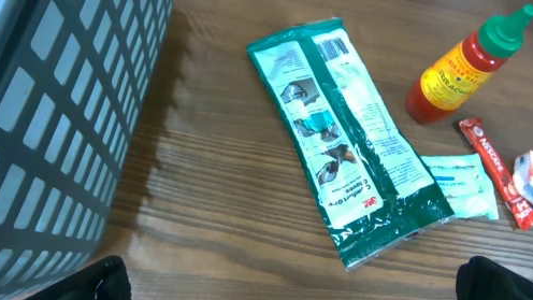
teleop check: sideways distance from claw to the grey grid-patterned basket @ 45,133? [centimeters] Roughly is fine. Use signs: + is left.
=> 14
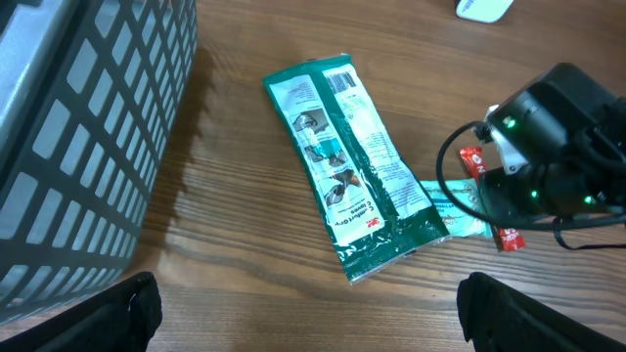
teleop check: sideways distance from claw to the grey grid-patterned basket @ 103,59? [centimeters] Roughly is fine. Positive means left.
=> 13
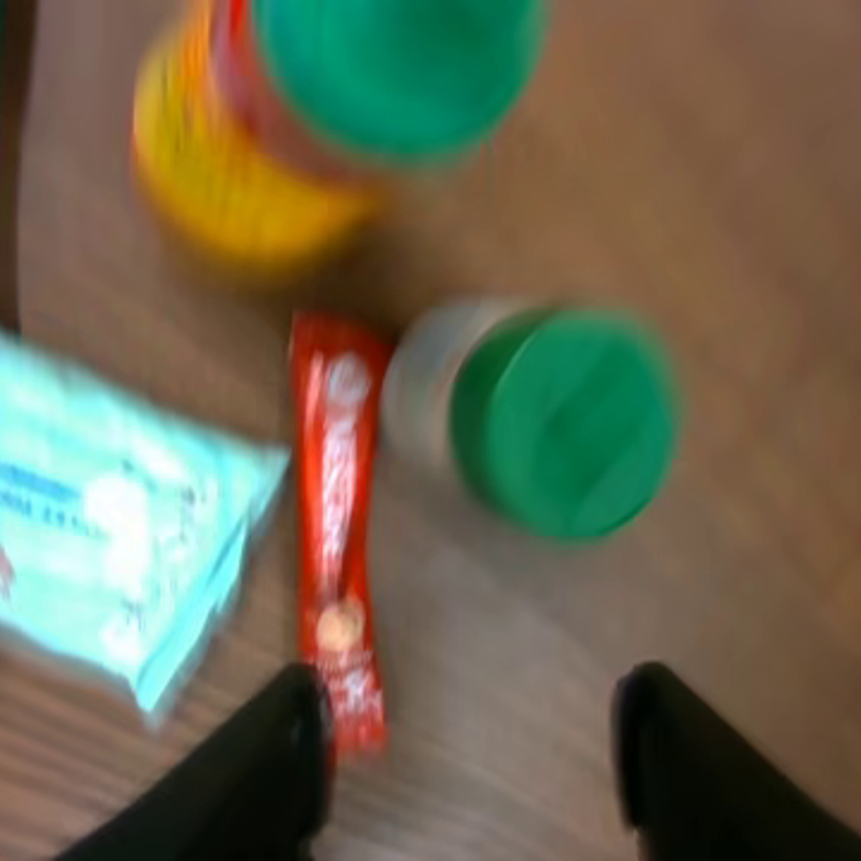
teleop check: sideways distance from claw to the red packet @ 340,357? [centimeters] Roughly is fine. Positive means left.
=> 5
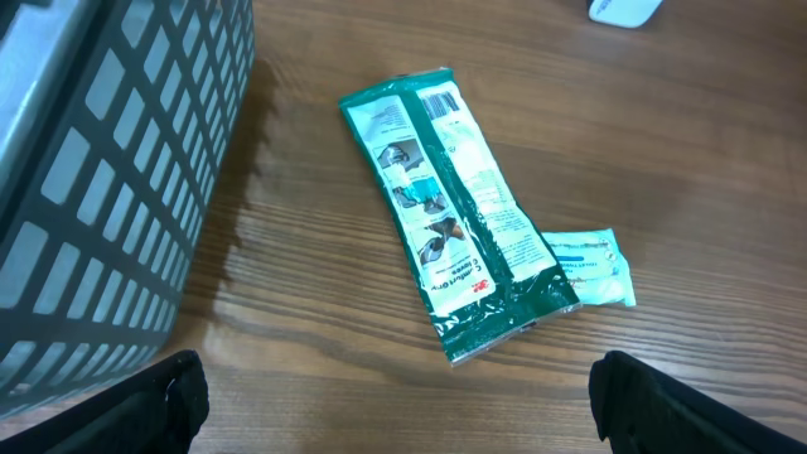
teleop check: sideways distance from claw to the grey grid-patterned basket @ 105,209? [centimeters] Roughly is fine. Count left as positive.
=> 14
